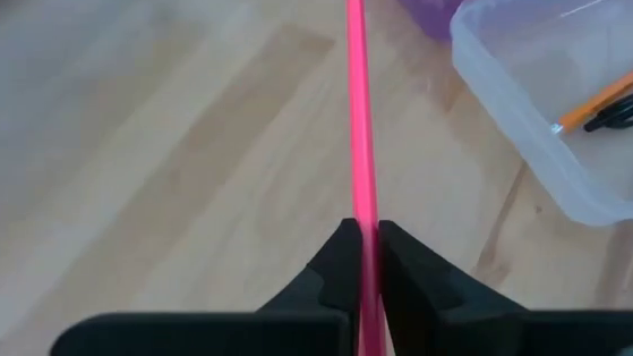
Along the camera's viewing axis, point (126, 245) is 21 cm out.
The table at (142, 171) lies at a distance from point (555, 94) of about 25 cm.
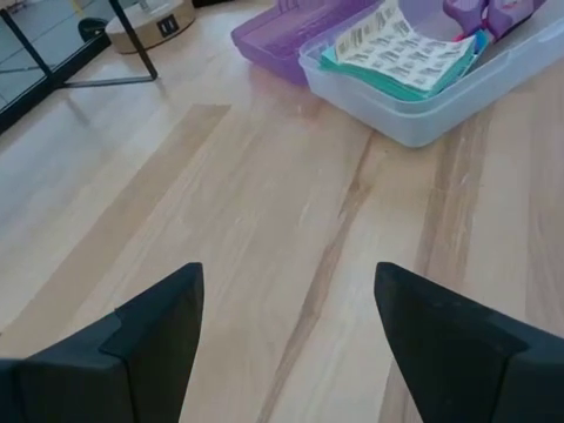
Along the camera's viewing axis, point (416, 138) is 24 cm out.
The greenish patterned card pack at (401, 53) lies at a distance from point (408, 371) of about 23 cm.
